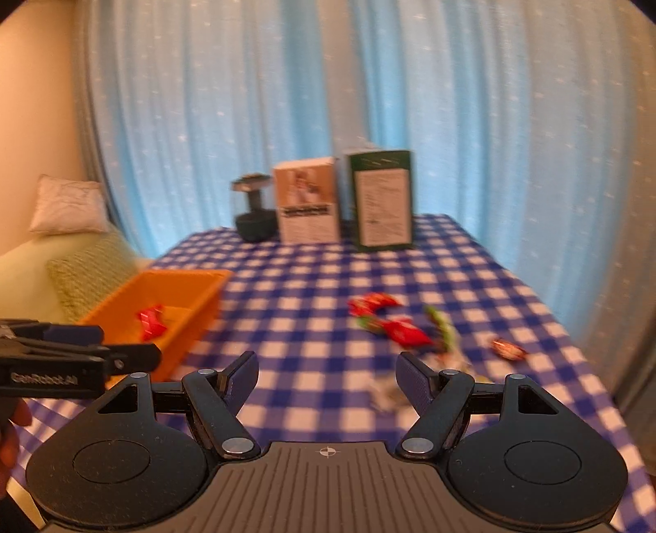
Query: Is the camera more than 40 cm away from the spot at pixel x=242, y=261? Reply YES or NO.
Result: YES
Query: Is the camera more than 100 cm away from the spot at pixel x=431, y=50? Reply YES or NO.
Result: NO
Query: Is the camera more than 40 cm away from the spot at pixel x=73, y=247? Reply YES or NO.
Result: YES
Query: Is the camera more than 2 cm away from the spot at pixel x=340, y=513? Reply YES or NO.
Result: YES
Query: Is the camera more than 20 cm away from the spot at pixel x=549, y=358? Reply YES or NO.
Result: YES
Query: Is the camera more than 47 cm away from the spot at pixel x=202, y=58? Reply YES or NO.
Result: YES
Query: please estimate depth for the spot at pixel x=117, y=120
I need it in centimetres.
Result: 106.9 cm
